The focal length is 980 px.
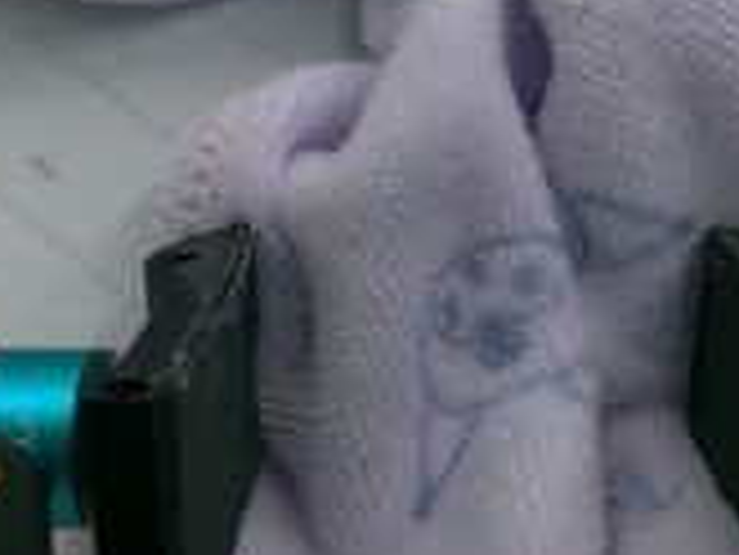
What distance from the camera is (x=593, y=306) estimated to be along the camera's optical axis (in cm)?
10.0

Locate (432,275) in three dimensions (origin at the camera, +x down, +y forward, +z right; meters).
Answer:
(0.000, 0.100, 0.006)

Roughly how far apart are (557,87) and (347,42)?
0.155 feet

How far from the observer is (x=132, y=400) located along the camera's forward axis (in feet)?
0.230

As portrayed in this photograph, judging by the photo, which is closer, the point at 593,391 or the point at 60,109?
the point at 593,391

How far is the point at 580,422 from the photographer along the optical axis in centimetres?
9.5

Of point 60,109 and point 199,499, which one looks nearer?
point 199,499

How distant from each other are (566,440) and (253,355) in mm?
33

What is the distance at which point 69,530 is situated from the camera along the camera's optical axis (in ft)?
0.265

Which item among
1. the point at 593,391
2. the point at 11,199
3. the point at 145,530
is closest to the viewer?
the point at 145,530

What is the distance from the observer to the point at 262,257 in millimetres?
93

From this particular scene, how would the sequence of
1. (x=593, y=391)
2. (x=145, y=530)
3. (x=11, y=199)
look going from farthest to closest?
(x=11, y=199) → (x=593, y=391) → (x=145, y=530)

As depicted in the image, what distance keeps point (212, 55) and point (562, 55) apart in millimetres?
55

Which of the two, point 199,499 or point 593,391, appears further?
point 593,391

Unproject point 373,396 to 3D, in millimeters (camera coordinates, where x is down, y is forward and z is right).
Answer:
(12, 99, 0)

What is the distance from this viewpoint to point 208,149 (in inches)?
4.02

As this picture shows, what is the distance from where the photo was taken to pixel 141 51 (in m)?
0.130

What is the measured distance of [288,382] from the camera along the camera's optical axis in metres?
0.092

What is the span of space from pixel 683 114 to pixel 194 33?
0.227ft

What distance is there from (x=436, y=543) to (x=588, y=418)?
0.080 feet

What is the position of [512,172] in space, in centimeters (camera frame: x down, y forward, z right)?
(-1.0, 9.2, 1.4)

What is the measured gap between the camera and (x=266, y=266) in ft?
0.304

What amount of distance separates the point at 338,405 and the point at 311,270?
13mm
